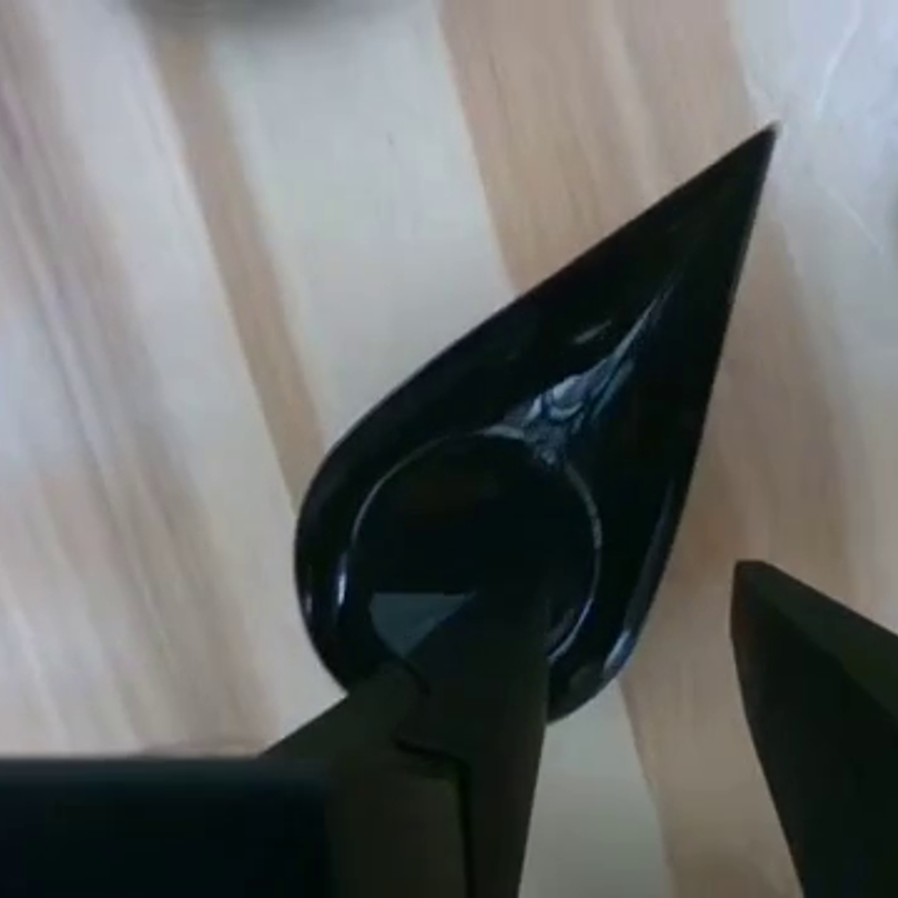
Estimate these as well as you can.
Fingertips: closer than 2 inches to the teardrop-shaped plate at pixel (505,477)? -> yep
